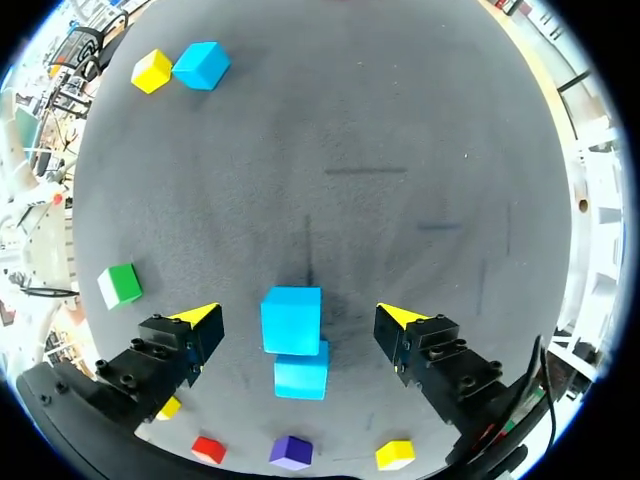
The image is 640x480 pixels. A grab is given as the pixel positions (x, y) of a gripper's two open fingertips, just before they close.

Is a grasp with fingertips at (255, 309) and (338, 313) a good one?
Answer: Yes

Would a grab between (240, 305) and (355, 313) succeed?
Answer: Yes

